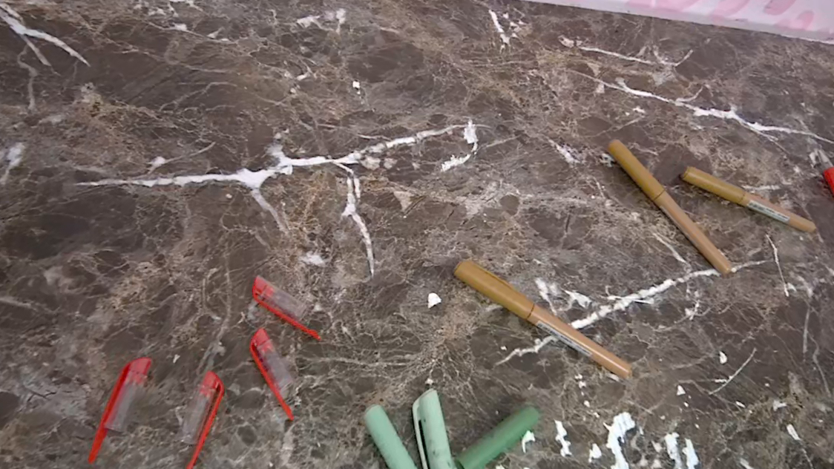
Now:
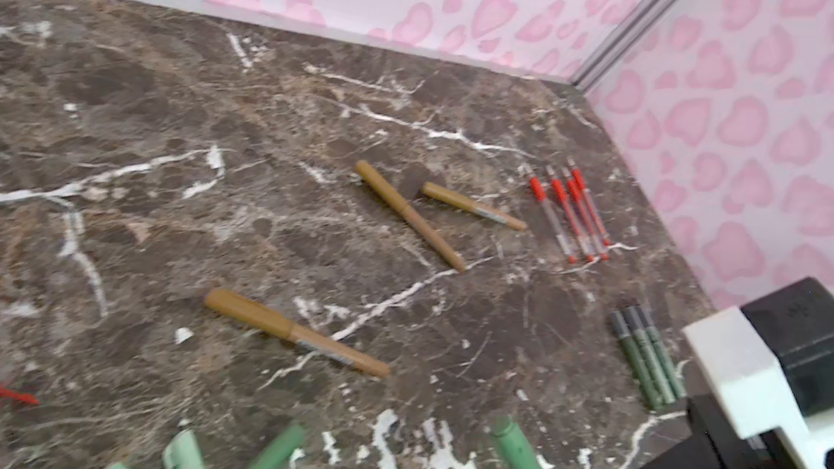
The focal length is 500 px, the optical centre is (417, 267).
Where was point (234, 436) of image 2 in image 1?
[472, 405]
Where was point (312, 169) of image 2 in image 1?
[561, 147]
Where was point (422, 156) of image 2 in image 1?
[684, 138]
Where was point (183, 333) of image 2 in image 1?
[433, 298]
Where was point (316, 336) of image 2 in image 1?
[556, 321]
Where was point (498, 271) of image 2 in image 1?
[772, 279]
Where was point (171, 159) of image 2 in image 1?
[433, 133]
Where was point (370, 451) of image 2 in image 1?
[603, 452]
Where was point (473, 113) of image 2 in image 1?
[752, 87]
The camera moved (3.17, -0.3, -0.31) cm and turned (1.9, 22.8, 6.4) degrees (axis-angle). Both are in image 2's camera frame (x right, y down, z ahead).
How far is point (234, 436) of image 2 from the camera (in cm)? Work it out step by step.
Match in image 1: (472, 405)
Lens distortion: small, but non-square pixels can throw off triangulation
Depth by eye ≈ 30.5 cm
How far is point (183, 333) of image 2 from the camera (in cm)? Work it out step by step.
Match in image 1: (433, 298)
Lens distortion: small
With the camera's turn undone = (433, 298) rotated by (-1.9, -22.8, -6.4) degrees = (230, 327)
Disparity in x = 230 − 183 = 47 px
Pixels from centre = 230 − 417 = -187 px
Depth = (focal length × move right − pixels from centre × move ahead) / disparity = (500 × 3.17 − (-187) × (-0.31)) / 47 = (1585 − 57.97) / 47 = 1527.03 / 47 = 32.5 cm
